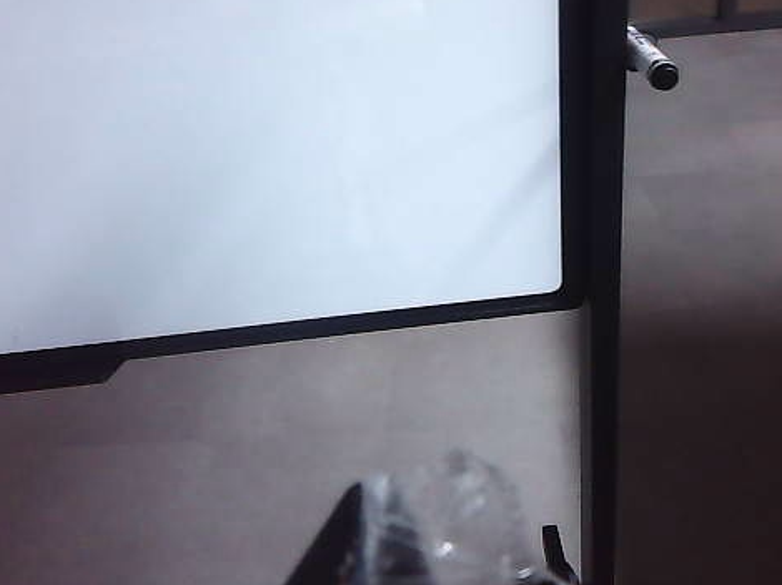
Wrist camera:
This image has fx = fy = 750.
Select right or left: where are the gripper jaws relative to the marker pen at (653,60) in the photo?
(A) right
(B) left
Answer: B
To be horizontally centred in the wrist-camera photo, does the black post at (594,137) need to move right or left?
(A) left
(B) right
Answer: A
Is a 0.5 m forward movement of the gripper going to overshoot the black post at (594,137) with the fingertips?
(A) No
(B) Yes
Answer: B
